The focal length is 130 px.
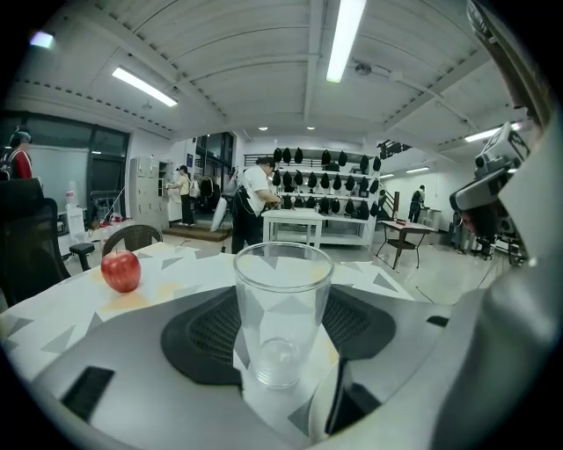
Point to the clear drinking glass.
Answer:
(281, 300)

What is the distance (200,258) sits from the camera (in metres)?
0.317

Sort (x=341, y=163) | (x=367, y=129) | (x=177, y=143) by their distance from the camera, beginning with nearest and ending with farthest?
(x=341, y=163), (x=367, y=129), (x=177, y=143)

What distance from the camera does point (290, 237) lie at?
2.594 meters

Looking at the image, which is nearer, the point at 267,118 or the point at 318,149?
the point at 318,149

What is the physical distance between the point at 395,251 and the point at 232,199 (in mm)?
3188

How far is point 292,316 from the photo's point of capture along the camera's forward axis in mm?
59

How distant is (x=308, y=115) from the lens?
2338 mm

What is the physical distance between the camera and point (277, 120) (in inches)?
103.24

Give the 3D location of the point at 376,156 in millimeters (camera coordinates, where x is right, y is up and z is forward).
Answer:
(1803, 1213, 1995)

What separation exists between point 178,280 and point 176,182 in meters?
3.953

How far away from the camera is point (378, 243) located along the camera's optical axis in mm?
2795

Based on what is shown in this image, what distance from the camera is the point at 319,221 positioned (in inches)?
47.37

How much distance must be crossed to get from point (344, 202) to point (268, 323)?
2.721 meters

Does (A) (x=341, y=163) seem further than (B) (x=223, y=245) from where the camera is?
No

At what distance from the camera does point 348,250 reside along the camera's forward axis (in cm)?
238.0

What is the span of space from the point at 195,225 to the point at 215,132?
2.456 meters

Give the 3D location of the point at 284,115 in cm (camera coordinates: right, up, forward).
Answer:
(11.0, 245.2, 256.7)
